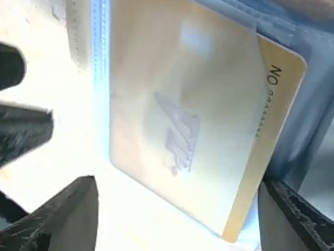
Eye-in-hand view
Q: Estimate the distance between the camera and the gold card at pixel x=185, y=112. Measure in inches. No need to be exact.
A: 6
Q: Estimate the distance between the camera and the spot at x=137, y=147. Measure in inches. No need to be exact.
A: 7
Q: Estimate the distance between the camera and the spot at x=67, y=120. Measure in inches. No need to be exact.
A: 8
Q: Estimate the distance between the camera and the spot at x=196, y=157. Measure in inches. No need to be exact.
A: 6
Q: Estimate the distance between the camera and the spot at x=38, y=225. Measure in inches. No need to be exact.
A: 4
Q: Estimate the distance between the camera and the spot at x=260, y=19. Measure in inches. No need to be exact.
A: 4
